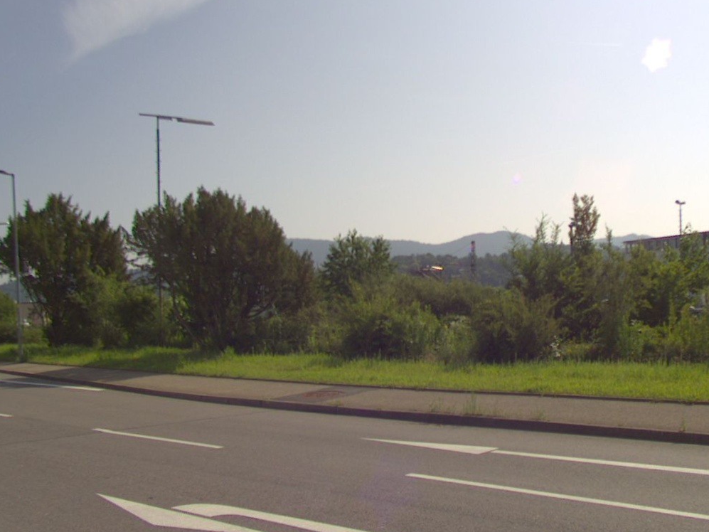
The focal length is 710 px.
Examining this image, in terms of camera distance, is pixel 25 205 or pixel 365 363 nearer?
pixel 365 363

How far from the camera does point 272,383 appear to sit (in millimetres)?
16719

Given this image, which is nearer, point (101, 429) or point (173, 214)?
point (101, 429)

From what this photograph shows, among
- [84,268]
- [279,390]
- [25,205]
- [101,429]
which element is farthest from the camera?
[25,205]

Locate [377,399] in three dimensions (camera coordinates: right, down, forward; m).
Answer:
(0.43, 2.39, 12.97)

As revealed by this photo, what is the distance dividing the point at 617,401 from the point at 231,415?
6.73 metres

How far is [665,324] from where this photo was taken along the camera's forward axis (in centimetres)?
1879

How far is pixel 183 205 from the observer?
87.3ft

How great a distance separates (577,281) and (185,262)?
40.6 ft

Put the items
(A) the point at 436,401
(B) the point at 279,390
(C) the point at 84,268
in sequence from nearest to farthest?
1. (A) the point at 436,401
2. (B) the point at 279,390
3. (C) the point at 84,268

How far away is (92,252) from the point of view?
36919 millimetres

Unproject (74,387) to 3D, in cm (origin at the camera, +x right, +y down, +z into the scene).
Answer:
(-804, 343, 2104)

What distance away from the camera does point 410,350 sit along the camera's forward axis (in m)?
18.5

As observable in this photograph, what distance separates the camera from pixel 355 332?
19361 millimetres

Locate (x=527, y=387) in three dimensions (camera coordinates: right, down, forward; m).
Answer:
(3.11, 2.11, 12.43)

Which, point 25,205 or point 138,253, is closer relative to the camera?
point 138,253

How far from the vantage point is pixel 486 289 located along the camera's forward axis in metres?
23.6

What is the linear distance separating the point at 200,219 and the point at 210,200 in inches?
37.1

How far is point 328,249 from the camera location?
5141cm

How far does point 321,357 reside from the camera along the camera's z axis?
69.1ft

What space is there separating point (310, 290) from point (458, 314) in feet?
18.9

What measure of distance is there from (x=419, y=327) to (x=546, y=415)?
8.63 meters

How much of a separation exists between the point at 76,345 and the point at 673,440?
1290 inches
